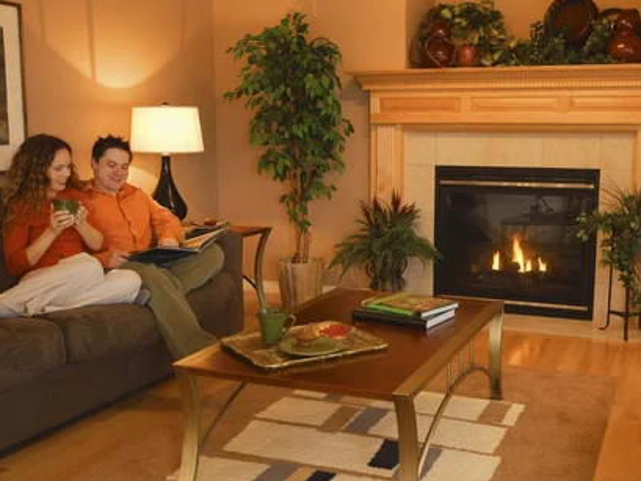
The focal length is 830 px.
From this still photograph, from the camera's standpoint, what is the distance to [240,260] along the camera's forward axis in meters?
4.16

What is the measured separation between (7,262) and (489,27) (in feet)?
9.46

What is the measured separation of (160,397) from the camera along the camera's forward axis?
345 centimetres

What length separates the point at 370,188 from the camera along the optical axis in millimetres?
5116

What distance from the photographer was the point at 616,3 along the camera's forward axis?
15.1 ft

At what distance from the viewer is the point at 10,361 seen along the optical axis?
267cm

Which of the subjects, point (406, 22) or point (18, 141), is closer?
point (18, 141)

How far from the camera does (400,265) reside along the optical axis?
16.1 feet

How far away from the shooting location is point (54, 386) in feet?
9.70

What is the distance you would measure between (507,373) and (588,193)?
142 cm

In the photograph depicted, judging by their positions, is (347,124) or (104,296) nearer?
(104,296)

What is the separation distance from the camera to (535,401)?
330cm

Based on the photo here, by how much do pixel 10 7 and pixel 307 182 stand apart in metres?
1.91

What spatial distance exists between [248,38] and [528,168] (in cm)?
177

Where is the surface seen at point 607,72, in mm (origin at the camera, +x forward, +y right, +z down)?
(4280, 1502, -880)

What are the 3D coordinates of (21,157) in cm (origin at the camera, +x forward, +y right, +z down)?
(339, -119, -33)

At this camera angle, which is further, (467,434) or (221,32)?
(221,32)

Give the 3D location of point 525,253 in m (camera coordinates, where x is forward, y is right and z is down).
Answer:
(4.86, 1.22, 0.07)

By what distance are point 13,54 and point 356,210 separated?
2.21 m

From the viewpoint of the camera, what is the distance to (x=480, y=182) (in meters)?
4.85

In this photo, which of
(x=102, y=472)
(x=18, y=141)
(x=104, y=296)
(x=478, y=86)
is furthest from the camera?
(x=478, y=86)

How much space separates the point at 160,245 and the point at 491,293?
2.14m

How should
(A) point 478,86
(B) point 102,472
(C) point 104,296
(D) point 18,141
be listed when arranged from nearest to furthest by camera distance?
(B) point 102,472, (C) point 104,296, (D) point 18,141, (A) point 478,86
